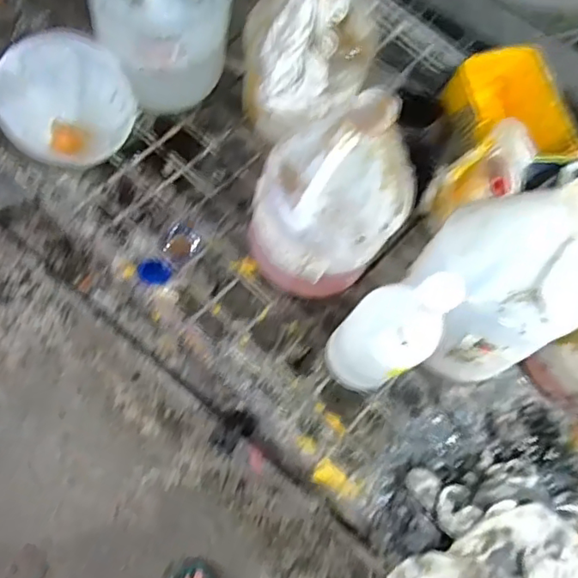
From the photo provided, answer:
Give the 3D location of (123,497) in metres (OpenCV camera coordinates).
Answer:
(-0.395, 0.487, 1.325)

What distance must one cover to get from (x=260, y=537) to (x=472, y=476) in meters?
0.81

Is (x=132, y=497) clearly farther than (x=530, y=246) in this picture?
Yes

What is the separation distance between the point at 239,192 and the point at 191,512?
2.891 ft

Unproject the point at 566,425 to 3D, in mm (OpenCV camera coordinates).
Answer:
(323, 157, 709)

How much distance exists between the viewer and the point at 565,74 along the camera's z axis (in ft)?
4.80

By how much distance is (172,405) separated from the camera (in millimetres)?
1371

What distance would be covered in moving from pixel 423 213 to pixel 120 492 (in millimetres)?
1032

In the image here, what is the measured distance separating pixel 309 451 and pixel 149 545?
2.712ft

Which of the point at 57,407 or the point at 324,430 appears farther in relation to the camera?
the point at 57,407

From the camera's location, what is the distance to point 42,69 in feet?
2.18

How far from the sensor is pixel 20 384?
132.4cm

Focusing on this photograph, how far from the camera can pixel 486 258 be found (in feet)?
1.80

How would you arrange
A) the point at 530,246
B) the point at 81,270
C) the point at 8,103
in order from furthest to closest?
the point at 81,270 > the point at 8,103 > the point at 530,246

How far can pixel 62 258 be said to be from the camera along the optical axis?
142.9 centimetres

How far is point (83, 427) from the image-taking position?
134.5cm

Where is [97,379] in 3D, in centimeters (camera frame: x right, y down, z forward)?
(-47.9, 22.1, 136.7)

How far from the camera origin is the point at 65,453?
4.348 feet

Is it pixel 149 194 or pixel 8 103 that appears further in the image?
pixel 149 194

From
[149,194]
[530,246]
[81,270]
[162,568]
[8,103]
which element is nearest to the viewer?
[530,246]

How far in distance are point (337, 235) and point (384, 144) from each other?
100mm

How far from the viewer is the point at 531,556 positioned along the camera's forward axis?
1.926 feet

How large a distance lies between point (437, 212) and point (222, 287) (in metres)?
0.28
